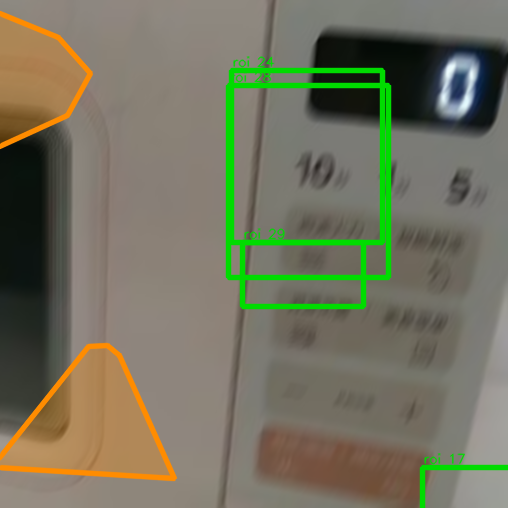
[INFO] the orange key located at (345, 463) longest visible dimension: 5.9 cm
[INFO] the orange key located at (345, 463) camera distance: 25.7 cm
